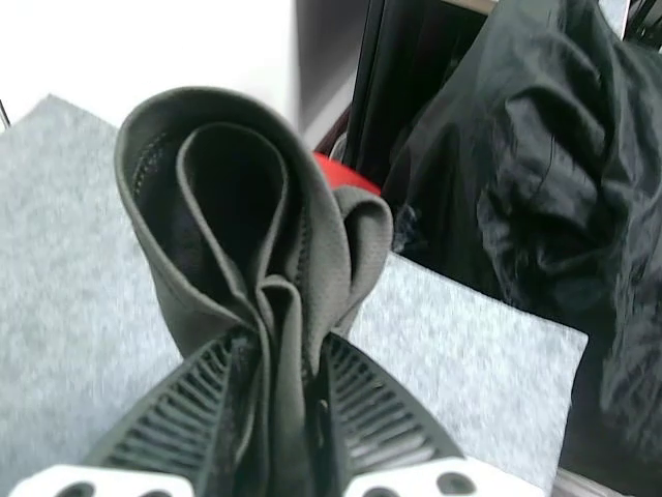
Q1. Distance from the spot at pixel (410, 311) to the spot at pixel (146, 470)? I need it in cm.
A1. 32.7 cm

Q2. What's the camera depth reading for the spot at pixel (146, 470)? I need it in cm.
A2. 7.8 cm

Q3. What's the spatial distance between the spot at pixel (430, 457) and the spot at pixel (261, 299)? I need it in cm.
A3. 5.4 cm

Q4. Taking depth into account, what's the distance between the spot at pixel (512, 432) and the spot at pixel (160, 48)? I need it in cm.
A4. 60.9 cm

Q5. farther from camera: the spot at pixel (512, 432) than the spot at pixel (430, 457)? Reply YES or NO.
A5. YES

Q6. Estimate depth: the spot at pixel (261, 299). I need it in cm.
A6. 11.7 cm

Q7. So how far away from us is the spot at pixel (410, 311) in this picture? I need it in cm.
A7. 38.9 cm

